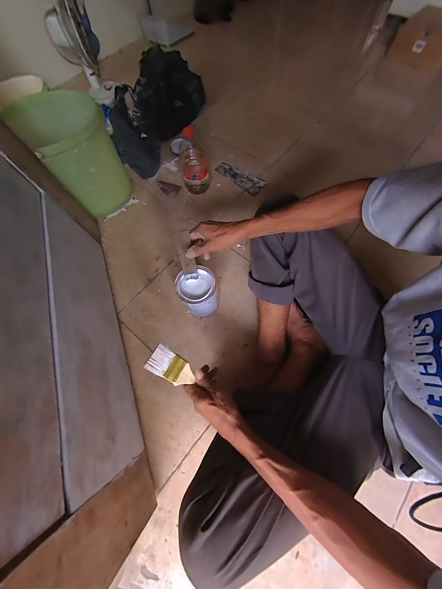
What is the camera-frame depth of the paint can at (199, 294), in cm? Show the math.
Edge pixels: (199, 265), (199, 317)
Real size across the view ≈ 14.5 cm
Apparent size = 317 - 265 = 52 px
Focal length ≈ 200 px
Distance from the camera = focal length * real size / apparent size = 200 * 14.5 / 52 = 55.8 cm
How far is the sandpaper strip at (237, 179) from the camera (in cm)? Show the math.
Edge pixels: (217, 166), (261, 190)
Real size across the view ≈ 19.5 cm
Apparent size = sqrt((261 - 217)^2 + (190 - 166)^2) = 50 px
Distance from the camera = focal length * real size / apparent size = 200 * 19.5 / 50 = 78.0 cm
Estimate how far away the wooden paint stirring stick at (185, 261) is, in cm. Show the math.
Edge pixels: (181, 230), (191, 279)
Real size across the view ≈ 11.9 cm
Apparent size = sqrt((191 - 181)^2 + (279 - 230)^2) = 50 px
Distance from the camera = focal length * real size / apparent size = 200 * 11.9 / 50 = 47.6 cm
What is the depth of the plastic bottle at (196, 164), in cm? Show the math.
Edge pixels: (185, 127), (200, 194)
Real size across the view ≈ 23.7 cm
Apparent size = sqrt((200 - 185)^2 + (194 - 127)^2) = 69 px
Distance from the camera = focal length * real size / apparent size = 200 * 23.7 / 69 = 68.7 cm
